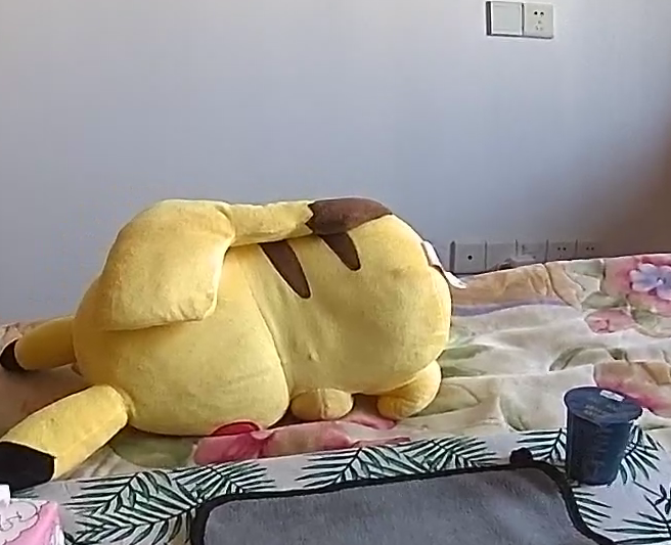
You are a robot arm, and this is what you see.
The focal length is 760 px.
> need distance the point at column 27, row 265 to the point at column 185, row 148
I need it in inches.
The segment joining the point at column 27, row 265 and the point at column 185, row 148 has a length of 18.2 in.
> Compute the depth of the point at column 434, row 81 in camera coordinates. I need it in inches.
From where the picture was taken, the point at column 434, row 81 is about 68.6 in away.
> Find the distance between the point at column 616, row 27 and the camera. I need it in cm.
In camera coordinates, the point at column 616, row 27 has a depth of 176.1 cm.
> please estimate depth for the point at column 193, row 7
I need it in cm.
In camera coordinates, the point at column 193, row 7 has a depth of 160.7 cm.
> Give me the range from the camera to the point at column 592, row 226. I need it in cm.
From where the picture was taken, the point at column 592, row 226 is about 190.5 cm away.
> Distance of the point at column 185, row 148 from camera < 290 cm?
yes
